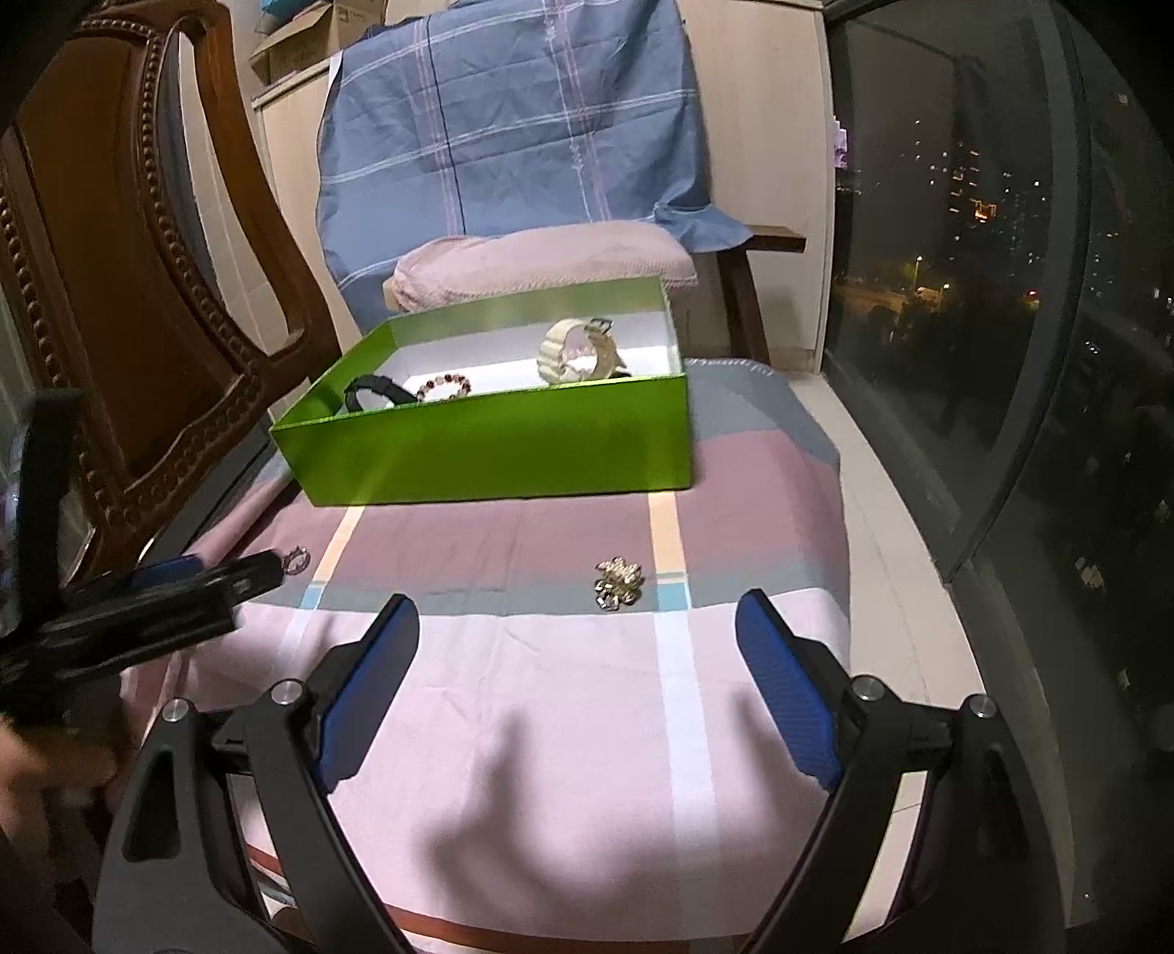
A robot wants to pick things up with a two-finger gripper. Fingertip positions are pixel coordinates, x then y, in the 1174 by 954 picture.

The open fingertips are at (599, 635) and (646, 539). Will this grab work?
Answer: Yes

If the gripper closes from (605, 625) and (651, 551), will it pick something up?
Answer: Yes

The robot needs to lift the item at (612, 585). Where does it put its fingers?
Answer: [[617, 555], [621, 609]]

